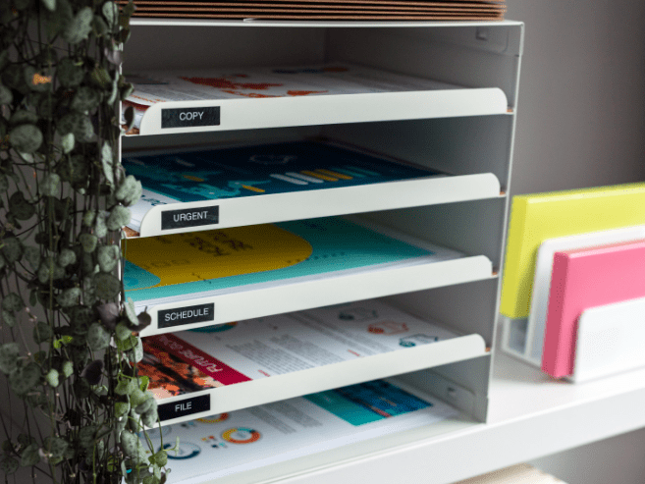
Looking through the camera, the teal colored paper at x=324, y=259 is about 100.0 centimeters away.
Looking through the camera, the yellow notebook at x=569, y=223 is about 118.9 centimeters away.
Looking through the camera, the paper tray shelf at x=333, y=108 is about 90.3 centimeters away.
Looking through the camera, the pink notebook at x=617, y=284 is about 116.9 centimeters away.
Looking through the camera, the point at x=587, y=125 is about 137.5 centimeters away.
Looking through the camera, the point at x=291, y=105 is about 88.5 centimeters away.
